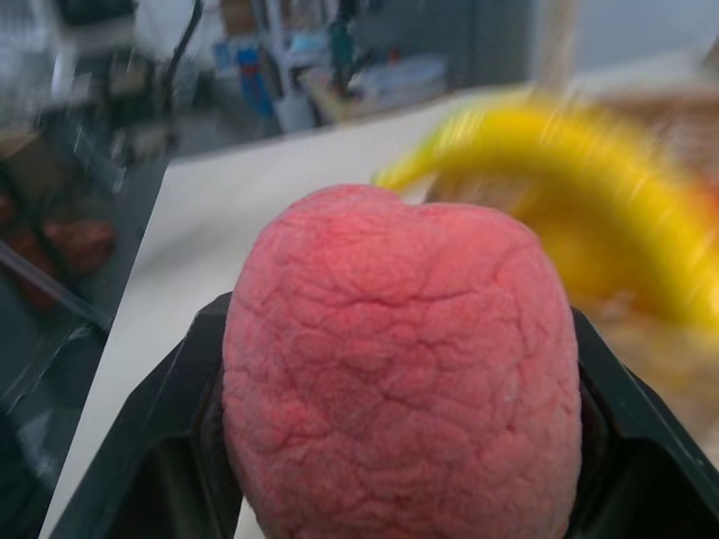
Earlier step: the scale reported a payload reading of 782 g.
- How far does the camera sit from the peach at (399,372)? Answer in millimetres. Leave out the unit.
= 52
- So how far is the peach at (399,372) from the surface at (267,281)? Answer in millimetres. Leave out the unit.
= 21
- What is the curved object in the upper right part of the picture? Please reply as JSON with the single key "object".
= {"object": "banana"}
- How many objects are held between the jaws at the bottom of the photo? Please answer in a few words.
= One object.
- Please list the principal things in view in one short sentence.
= The photo shows a pink wrinkled object, dark gripper jaws, a yellow banana, a white tabletop and a blurred, cluttered background.
- distance from camera to the surface at (252,279)? Answer in millimetres. Leave out the unit.
= 61
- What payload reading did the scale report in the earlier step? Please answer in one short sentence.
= The scale reported a payload reading of 782 g.
